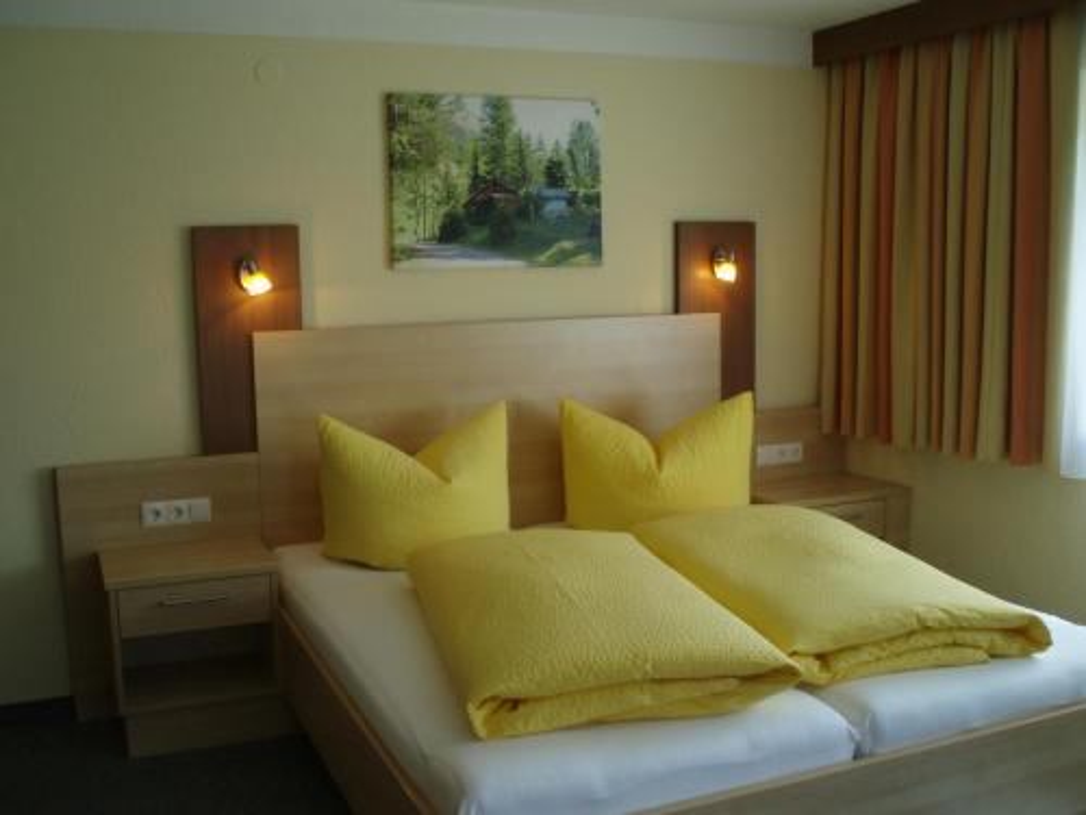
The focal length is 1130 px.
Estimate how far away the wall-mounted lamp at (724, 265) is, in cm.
420.7
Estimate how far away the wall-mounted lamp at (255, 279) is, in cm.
354.1
